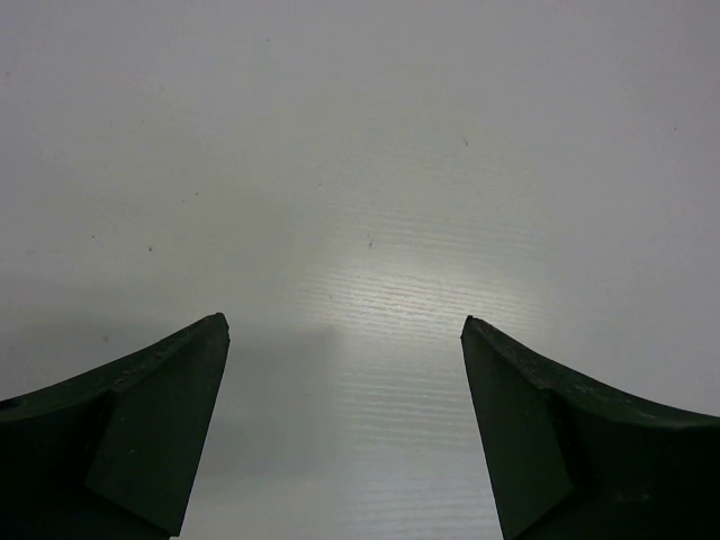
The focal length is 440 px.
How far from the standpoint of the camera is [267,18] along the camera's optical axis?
258mm

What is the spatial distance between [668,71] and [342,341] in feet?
1.050

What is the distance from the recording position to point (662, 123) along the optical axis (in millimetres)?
325

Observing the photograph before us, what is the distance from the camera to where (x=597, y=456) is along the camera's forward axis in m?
0.064

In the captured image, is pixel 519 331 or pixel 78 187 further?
pixel 519 331

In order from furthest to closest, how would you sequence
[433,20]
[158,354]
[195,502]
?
[433,20] > [195,502] > [158,354]

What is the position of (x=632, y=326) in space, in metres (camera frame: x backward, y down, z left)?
(-0.300, 0.039, -0.184)

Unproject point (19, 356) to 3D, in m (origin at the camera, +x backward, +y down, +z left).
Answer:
(-0.210, 0.041, 0.166)

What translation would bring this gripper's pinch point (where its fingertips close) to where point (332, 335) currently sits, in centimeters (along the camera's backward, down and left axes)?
(-10.0, 1.8, 1.1)

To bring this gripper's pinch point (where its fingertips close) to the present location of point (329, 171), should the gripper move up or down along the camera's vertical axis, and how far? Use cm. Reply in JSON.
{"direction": "up", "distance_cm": 7.6}

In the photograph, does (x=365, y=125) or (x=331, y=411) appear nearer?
(x=331, y=411)

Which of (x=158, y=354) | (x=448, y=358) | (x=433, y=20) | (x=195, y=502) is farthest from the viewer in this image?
(x=433, y=20)

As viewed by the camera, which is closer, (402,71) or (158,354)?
(158,354)

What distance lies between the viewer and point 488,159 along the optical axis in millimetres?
285

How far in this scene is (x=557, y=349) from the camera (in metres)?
0.284

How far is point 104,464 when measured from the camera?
0.262ft

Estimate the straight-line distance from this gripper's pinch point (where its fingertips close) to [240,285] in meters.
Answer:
0.109

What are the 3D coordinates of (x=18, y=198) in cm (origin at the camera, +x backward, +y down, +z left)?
(-21.7, -3.6, 17.2)

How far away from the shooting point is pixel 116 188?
228 mm

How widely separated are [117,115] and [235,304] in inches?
4.65

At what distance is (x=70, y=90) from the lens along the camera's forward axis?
227mm

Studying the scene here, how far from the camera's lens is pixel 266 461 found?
0.234m

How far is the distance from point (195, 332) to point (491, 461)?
89 mm

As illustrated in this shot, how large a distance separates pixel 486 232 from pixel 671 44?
0.223 m

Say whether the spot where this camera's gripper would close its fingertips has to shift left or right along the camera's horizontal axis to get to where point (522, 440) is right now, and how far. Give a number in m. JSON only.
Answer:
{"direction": "right", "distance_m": 0.041}

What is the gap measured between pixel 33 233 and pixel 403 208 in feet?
0.642

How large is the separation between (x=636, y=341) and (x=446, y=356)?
14.2 centimetres
